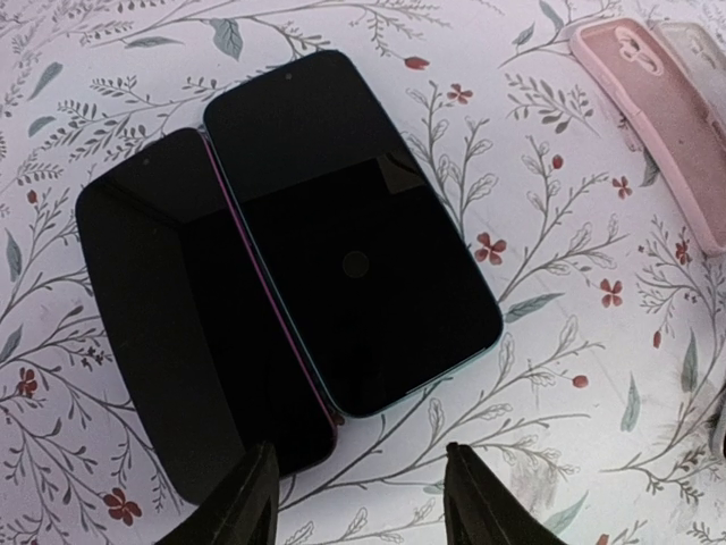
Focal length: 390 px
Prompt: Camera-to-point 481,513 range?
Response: Approx. 6.2 cm.

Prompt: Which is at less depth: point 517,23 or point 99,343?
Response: Point 99,343.

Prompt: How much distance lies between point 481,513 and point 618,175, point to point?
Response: Approx. 17.1 cm.

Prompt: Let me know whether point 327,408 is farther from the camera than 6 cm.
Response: Yes.

